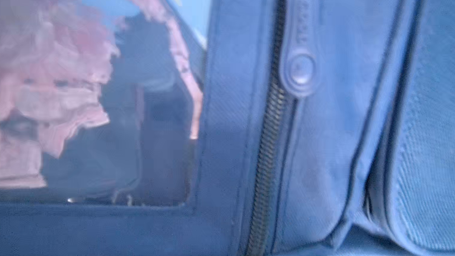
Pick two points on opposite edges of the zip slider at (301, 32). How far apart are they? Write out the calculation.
Real size ~ 1.1 cm
Edge pixels: (283, 32), (317, 32)
Size in pixels = 317 - 283 = 34 px
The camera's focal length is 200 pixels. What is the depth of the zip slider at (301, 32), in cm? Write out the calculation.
Distance from the camera = focal length * real size / size in pixels = 200 * 1.1 / 34 = 6.5 cm
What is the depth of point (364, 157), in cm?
8.3
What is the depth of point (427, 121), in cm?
7.9
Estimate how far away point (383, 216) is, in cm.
9.0
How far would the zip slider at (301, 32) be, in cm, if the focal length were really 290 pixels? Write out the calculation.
Distance from the camera = focal length * real size / size in pixels = 290 * 1.1 / 34 = 9.4 cm
